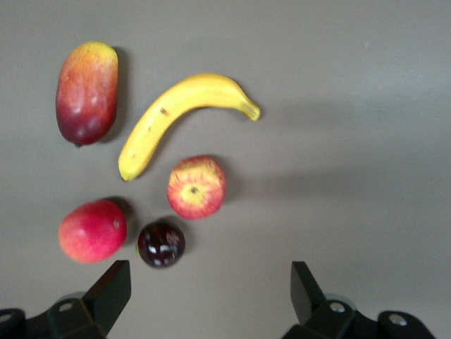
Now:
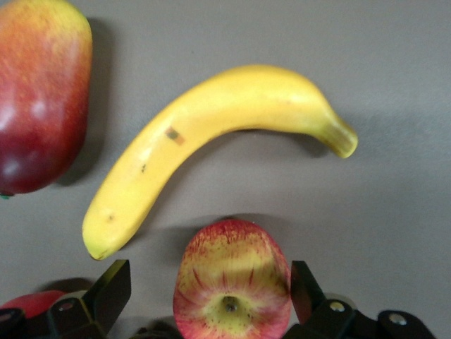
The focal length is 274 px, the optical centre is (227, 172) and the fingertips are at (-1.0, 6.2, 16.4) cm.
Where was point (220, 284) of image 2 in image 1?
[188, 179]
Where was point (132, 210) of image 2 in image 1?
[144, 151]
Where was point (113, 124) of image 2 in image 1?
[130, 107]
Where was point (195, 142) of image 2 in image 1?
[175, 114]
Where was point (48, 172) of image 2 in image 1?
[99, 133]
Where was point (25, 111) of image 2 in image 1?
[90, 102]
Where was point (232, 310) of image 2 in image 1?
[194, 193]
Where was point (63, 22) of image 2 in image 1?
[105, 56]
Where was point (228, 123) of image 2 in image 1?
[191, 104]
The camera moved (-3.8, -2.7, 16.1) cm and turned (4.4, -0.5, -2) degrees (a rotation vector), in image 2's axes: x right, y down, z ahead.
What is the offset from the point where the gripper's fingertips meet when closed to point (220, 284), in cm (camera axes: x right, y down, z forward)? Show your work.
Match in image 1: (188, 179)
Lens distortion: small
With the camera's turn undone = (188, 179) rotated by (-4.4, 0.5, 2) degrees = (190, 199)
Shift in y = 199 - 284 = -85 px
Pixels from centre = 199 - 172 = 27 px
Depth = (focal length × move down - pixels from centre × move ahead) / shift = (274 × (-2.7) - 27 × 16.1) / (-85) = (-739.8 - 434.7) / (-85) = -1174.5 / (-85) = 13.8 cm
Right of the camera = (x - centre x) × depth / focal length = (220 - 227) × 13.8 / 274 = -0.4 cm
Down from the camera = (y - centre y) × depth / focal length = (284 - 172) × 13.8 / 274 = 5.6 cm
From the fingertips = (right, down, depth) - fingertips = (-0.4, 5.6, 13.8) - (-1.0, 6.2, 16.4) = (0.6, -0.6, -2.6) cm
Between the fingers? yes
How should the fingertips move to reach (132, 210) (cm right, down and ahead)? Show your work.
Match in image 1: (144, 151)
Lens distortion: small
With the camera's turn undone = (144, 151) rotated by (-4.4, 0.5, 2) degrees = (147, 169)
Shift in y = 169 - 210 = -41 px
Pixels from centre = 169 - 172 = -3 px
Depth = (focal length × move down - pixels from centre × move ahead) / shift = (274 × (-2.7) - (-3) × 16.1) / (-41) = (-739.8 - (-48.3)) / (-41) = -691.5 / (-41) = 16.9 cm
Right of the camera = (x - centre x) × depth / focal length = (132 - 227) × 16.9 / 274 = -5.9 cm
Down from the camera = (y - centre y) × depth / focal length = (210 - 172) × 16.9 / 274 = 2.3 cm
From the fingertips = (right, down, depth) - fingertips = (-5.9, 2.3, 16.9) - (-1.0, 6.2, 16.4) = (-4.9, -3.9, 0.5) cm
Between the fingers? no
